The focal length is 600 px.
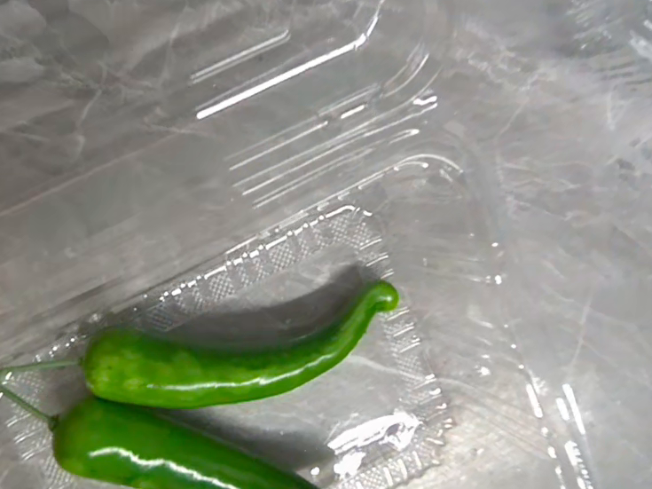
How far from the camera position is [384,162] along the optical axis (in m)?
0.211

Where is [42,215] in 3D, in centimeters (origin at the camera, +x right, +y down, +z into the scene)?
(-9.2, -0.9, 18.4)

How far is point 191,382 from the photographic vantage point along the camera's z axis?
17.8cm

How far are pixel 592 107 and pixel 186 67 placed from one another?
14.7 centimetres

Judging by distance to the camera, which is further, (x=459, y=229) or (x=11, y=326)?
(x=459, y=229)

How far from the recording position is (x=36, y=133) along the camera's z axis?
0.182m

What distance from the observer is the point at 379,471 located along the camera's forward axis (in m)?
0.219

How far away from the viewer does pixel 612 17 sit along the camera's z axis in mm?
228

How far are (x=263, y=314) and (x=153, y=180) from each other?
0.185 feet

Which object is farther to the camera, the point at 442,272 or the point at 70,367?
the point at 442,272

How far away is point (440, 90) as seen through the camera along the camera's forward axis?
0.703 feet

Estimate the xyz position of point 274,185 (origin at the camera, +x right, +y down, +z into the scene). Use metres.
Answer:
(-0.019, -0.019, 0.202)

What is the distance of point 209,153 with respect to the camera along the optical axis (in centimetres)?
19.6

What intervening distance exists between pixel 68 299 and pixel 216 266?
0.162ft

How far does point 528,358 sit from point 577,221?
51 millimetres

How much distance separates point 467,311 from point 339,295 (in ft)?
0.159

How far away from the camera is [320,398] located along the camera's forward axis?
0.211m

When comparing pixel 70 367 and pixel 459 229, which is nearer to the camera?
pixel 70 367

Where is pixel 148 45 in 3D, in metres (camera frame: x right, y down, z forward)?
(-0.059, -0.060, 0.189)

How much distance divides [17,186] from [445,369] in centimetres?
15.9

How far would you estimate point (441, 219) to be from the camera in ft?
0.714
